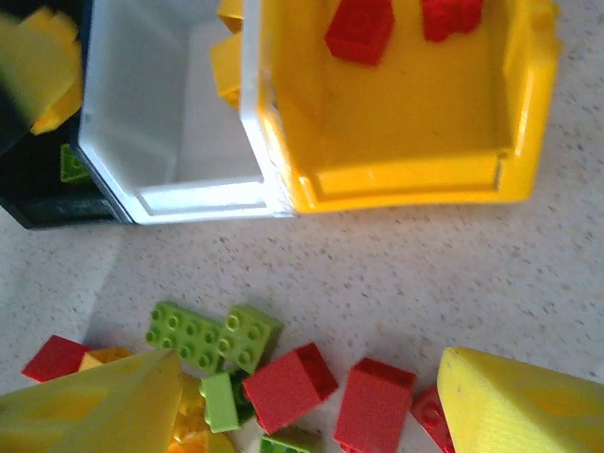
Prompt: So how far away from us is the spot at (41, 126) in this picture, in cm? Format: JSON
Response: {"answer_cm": 12.6}

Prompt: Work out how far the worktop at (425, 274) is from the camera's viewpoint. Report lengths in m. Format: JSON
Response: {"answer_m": 0.212}

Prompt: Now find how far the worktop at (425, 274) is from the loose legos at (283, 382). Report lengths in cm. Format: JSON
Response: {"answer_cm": 10.0}

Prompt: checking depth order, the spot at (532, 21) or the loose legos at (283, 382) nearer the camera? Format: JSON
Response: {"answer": "spot at (532, 21)"}

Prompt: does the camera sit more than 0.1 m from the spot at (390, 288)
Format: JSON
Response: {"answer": true}

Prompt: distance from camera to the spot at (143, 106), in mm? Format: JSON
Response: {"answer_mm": 253}

